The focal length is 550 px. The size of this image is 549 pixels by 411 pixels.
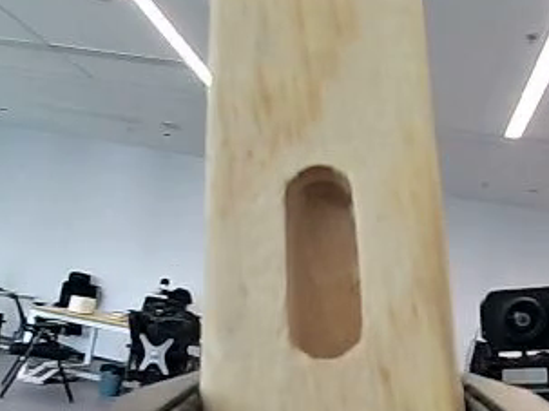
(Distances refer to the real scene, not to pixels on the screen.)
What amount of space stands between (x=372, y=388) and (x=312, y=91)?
0.050 metres

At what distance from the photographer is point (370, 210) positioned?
86 mm

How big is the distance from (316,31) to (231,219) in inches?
1.42

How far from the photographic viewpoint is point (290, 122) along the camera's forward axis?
0.313 feet

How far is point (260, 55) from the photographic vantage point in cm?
10.2

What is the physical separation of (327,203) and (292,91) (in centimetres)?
2.0

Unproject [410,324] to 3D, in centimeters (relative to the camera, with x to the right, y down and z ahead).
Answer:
(2.0, 1.7, 7.7)

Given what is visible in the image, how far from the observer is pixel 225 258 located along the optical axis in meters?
0.087

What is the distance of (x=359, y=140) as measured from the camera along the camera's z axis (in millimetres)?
93

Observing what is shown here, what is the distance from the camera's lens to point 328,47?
3.96 inches

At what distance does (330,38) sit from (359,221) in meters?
0.034

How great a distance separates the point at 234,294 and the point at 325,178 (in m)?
0.024

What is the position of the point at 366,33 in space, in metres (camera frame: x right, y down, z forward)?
(0.016, -0.028, 0.101)

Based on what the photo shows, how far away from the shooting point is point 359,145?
0.092m

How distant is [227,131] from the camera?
0.097 metres

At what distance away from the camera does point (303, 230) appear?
0.089m

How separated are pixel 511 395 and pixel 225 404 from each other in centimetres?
4.3

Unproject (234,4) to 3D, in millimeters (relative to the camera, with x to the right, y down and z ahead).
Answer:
(-6, -34, 107)
